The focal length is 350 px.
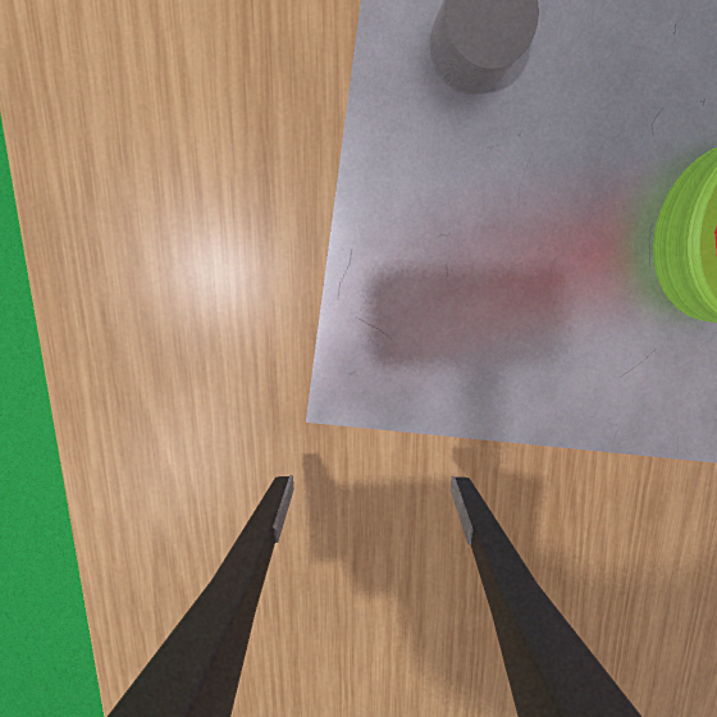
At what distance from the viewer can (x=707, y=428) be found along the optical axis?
0.204 meters

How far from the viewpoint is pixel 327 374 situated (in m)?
0.171

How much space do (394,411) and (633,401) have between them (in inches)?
5.26

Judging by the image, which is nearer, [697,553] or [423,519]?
[423,519]

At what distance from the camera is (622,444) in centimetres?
19.9

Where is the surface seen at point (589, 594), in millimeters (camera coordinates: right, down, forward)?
(142, 145, 217)

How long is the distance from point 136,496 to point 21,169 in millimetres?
149

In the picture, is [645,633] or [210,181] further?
[645,633]

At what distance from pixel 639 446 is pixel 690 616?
135 millimetres

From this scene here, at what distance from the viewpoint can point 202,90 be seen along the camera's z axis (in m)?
0.145

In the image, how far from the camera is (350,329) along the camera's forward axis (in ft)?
0.554

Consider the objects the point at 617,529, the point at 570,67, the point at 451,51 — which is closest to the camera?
the point at 451,51

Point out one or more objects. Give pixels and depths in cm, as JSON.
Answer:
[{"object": "cap", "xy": [480, 40], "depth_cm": 13.6}]

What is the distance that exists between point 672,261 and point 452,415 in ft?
0.425

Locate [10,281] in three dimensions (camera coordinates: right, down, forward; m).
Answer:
(-0.888, -0.198, 0.905)

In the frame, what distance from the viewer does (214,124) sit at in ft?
0.484

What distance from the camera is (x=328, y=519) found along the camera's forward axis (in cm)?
18.7

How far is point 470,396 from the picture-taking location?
18.3 centimetres
